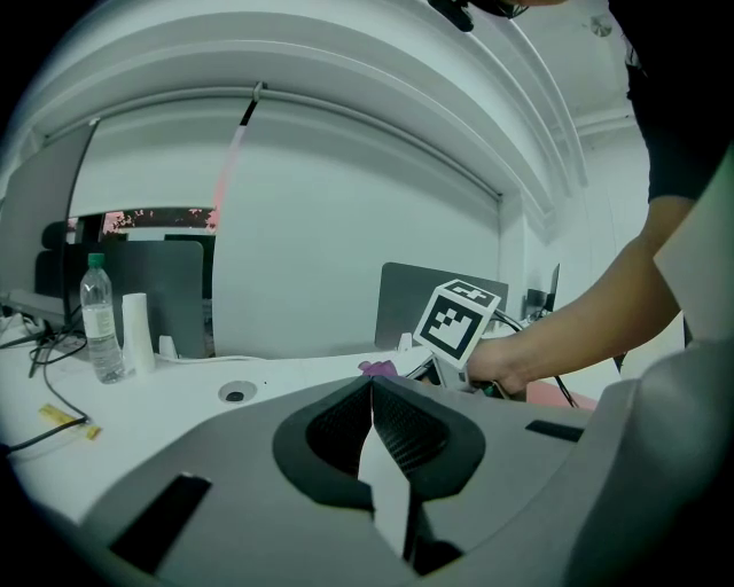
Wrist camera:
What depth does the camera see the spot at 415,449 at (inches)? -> 2.5 inches.
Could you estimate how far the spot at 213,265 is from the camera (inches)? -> 18.3 inches.
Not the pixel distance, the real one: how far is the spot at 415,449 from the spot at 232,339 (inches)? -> 26.6 inches.
